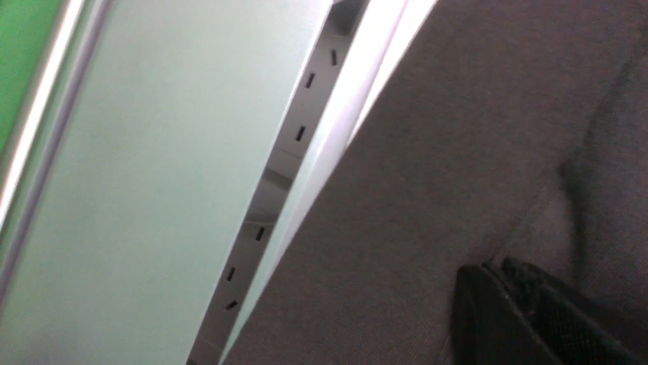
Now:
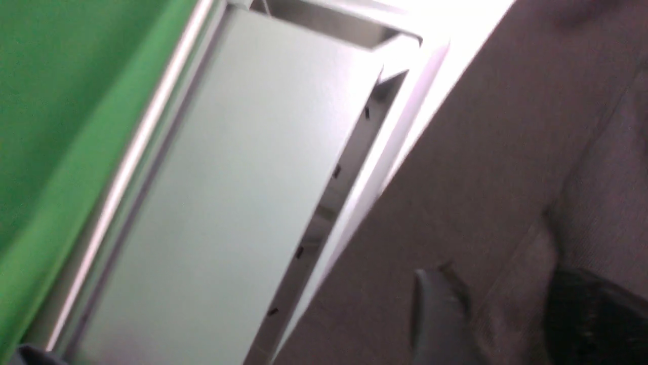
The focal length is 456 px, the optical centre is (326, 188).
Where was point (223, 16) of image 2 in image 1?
out of view
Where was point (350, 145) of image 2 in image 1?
[303, 94]
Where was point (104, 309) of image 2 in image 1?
[12, 311]
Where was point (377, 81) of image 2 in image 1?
[337, 4]
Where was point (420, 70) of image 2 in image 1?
out of view
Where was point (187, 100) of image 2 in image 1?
[94, 42]
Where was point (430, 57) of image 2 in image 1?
out of view
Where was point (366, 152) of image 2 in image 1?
[324, 102]
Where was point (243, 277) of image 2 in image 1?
[174, 269]
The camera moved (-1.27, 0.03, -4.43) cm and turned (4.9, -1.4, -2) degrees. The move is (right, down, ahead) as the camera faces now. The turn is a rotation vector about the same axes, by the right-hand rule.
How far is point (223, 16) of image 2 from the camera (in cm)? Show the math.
Match in image 1: out of view, so can't triangulate
Estimated depth: about 22.0 cm
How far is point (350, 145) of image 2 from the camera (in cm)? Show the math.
Match in image 1: (303, 94)
Lens distortion: small
With the camera's turn undone = (303, 94) rotated by (-4.9, 1.4, 2) degrees = (317, 134)
Disparity in x = 317 - 350 = -33 px
Pixels from centre = 317 - 326 = -9 px
Depth = (focal length * move right - pixels from centre * move ahead) / disparity = (456 * (-1.27) - (-9) * (-4.43)) / (-33) = (-579.12 - 39.87) / (-33) = -618.99 / (-33) = 18.8 cm
